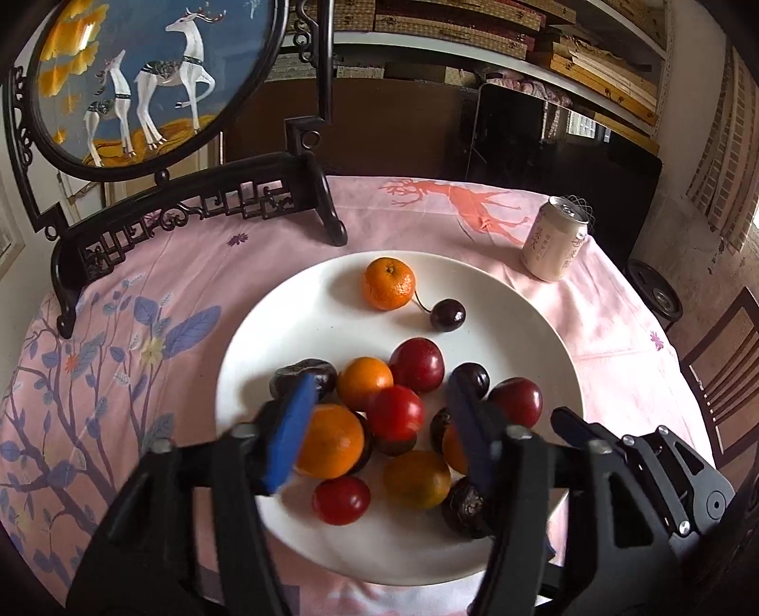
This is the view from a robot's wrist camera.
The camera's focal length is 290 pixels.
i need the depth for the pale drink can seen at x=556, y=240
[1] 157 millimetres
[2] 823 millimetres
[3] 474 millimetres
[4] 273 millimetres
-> 4
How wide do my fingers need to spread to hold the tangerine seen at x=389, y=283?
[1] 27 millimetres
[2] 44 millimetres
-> 2
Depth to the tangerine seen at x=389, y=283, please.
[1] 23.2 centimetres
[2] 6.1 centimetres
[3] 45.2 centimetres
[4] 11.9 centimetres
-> 1
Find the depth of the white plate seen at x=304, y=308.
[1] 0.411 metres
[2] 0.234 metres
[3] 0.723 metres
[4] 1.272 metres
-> 2
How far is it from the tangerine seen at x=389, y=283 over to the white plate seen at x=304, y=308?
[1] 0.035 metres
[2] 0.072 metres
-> 2
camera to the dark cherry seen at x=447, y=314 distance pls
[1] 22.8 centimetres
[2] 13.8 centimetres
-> 1
